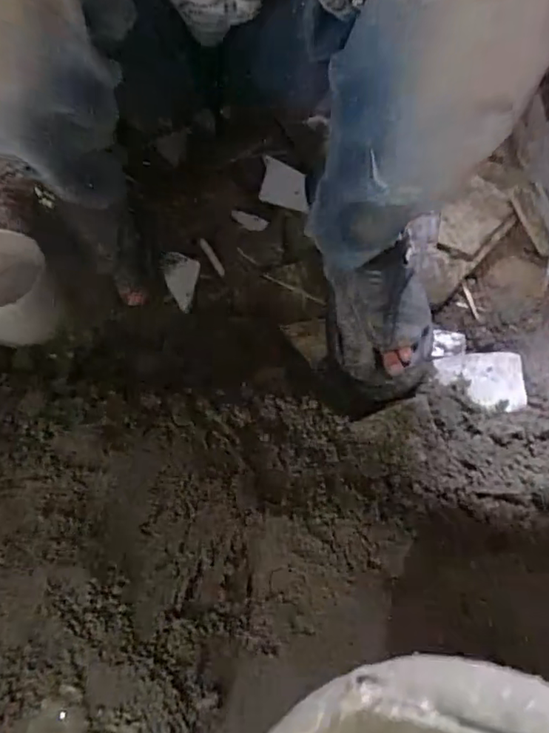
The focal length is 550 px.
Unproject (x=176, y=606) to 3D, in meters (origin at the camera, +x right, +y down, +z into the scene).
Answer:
(-0.075, 0.183, 0.423)

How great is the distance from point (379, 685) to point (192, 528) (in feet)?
0.803

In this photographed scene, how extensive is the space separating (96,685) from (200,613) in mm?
86

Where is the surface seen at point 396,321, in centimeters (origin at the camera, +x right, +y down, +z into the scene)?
(12.4, -4.6, 56.5)

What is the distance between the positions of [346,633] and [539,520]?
187 millimetres

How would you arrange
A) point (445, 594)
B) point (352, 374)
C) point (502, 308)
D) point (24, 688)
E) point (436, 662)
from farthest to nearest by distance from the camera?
point (502, 308) > point (352, 374) > point (445, 594) > point (24, 688) > point (436, 662)

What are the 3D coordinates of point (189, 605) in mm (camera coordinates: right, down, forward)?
(-65, 183, 424)

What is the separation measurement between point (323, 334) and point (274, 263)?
10.4 cm

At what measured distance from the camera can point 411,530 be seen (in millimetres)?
455

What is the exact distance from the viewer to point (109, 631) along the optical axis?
412mm

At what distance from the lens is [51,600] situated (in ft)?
1.370

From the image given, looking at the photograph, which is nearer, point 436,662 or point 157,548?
point 436,662

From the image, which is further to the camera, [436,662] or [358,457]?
[358,457]

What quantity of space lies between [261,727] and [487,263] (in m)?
0.524

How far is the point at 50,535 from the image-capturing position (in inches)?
17.07

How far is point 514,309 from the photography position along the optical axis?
624 mm

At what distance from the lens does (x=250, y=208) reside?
2.120 feet

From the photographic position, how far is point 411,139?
29.7 cm

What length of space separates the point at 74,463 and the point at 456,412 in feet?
1.132

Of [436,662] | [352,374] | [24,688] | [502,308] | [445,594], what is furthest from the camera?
[502,308]

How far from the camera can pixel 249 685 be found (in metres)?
0.400

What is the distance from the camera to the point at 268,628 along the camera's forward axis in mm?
418

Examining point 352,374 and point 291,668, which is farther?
point 352,374
